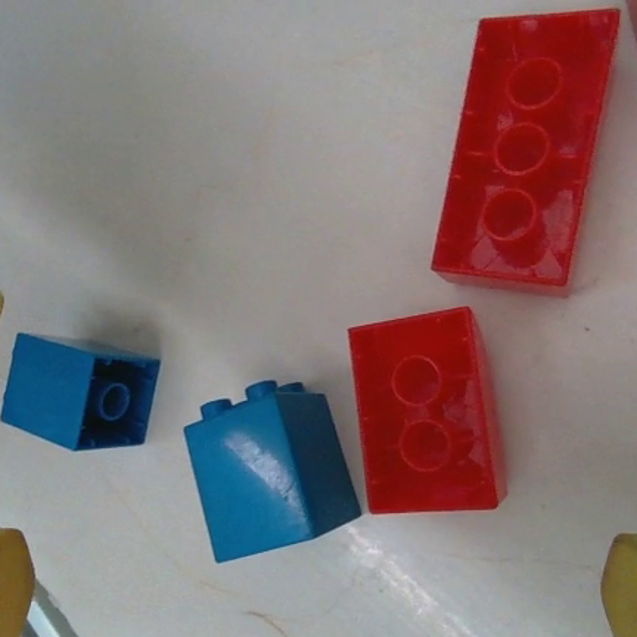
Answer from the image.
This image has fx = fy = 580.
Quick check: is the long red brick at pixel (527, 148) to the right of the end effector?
yep
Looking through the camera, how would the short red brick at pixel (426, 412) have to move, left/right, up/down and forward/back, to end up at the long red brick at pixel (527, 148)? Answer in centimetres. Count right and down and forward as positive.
(2.3, -6.4, -0.5)
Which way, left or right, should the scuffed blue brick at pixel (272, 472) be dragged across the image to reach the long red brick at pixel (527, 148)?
right
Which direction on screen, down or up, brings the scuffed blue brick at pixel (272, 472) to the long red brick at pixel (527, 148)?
up
